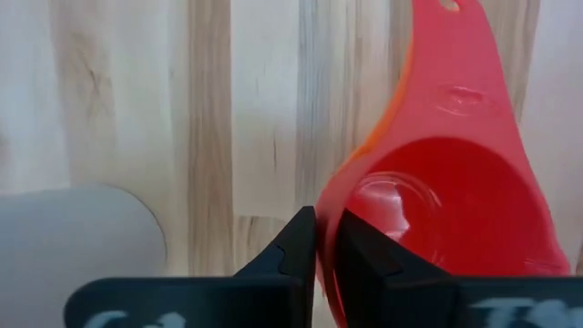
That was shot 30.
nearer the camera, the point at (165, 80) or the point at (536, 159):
The point at (536, 159).
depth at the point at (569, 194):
0.164 meters.
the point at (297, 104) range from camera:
0.185 meters.
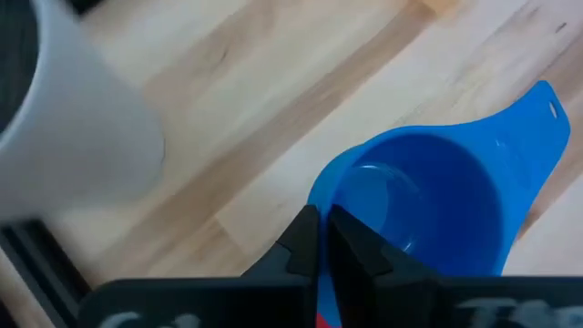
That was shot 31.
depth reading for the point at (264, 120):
0.249 meters.
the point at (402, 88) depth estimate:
0.257 meters.
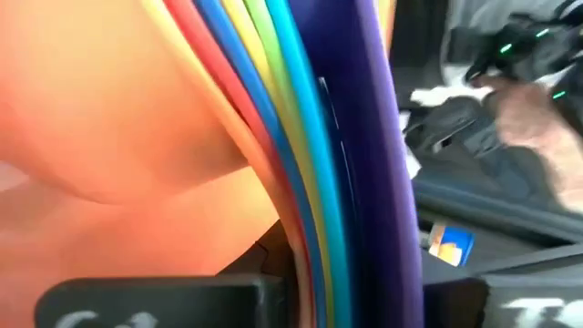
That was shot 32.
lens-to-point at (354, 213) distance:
0.062 meters.
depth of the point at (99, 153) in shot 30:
0.217 meters.
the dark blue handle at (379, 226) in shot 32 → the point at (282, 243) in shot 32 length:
0.027 meters.
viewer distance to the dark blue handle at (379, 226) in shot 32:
0.056 meters.
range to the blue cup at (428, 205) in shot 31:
0.151 meters.
